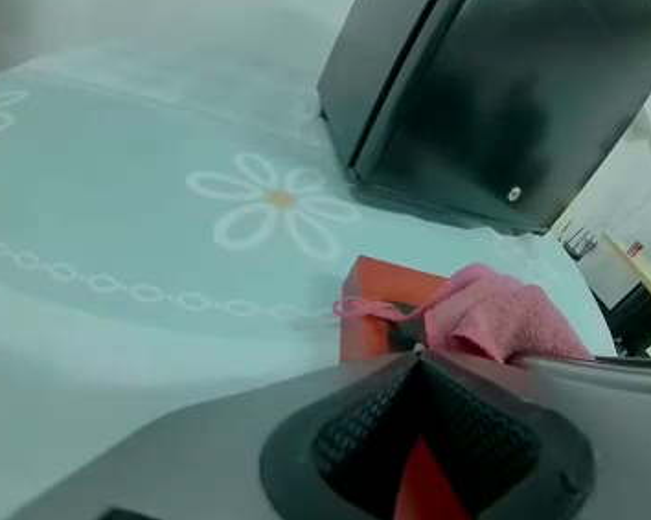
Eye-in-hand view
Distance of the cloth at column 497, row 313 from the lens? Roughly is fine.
11cm
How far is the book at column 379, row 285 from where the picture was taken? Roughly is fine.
17cm
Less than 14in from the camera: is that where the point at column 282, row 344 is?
yes
